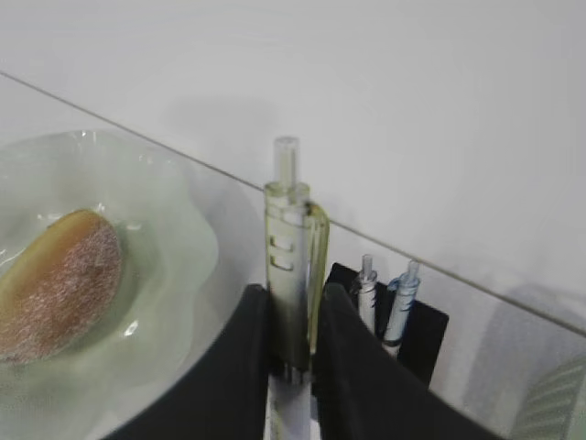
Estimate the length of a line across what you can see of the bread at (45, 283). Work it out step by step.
Actual size: about 6.5 cm
Edge pixels: (19, 257), (89, 327)
Apparent size = sqrt((89 - 19)^2 + (327 - 257)^2) = 99 px
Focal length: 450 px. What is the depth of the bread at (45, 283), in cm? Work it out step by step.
Distance = focal length * actual size / apparent size = 450 * 6.5 / 99 = 29.5 cm
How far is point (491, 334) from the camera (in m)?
0.36
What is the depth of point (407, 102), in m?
0.46
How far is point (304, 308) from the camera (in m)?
0.11
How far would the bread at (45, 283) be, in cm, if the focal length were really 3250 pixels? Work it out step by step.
Distance = focal length * actual size / apparent size = 3250 * 6.5 / 99 = 213.4 cm
